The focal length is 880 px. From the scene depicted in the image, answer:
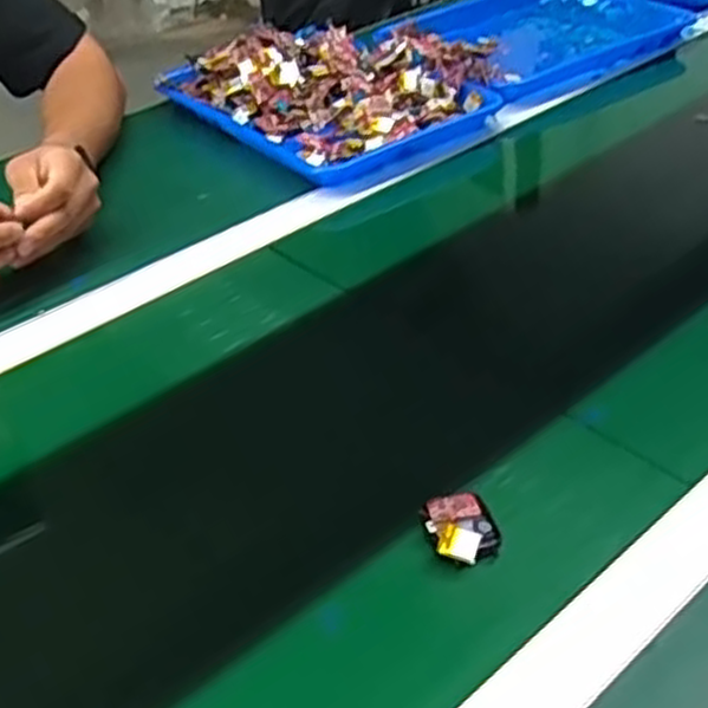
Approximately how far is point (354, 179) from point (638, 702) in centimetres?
55.6

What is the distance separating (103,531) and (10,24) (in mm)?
531

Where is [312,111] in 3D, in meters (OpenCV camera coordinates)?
(-0.044, -0.253, 0.940)

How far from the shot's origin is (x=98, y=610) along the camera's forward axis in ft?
2.875

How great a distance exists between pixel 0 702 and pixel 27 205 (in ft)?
1.593

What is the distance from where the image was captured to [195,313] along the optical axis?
2.179 ft

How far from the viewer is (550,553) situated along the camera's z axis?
49.2 centimetres

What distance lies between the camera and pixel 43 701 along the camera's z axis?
33.16 inches

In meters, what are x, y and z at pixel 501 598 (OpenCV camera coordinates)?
(0.079, 0.130, 0.468)

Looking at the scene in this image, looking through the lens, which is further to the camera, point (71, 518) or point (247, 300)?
point (71, 518)

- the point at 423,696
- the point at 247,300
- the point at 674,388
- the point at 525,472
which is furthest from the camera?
the point at 247,300

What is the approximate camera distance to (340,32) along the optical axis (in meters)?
1.049

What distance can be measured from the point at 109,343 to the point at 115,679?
405 mm

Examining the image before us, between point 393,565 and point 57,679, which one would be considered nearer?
point 393,565

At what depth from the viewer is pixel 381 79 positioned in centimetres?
98.0

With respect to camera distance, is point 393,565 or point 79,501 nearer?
point 393,565

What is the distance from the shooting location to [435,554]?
1.609 feet

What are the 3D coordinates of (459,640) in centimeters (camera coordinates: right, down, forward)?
(5.3, 14.5, 44.3)

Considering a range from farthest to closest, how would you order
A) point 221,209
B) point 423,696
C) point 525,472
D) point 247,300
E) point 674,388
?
point 221,209, point 247,300, point 674,388, point 525,472, point 423,696

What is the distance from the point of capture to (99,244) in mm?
776

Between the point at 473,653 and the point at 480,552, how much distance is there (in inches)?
2.44

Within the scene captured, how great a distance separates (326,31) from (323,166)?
0.297 metres

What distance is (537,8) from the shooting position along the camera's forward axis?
1.183 meters
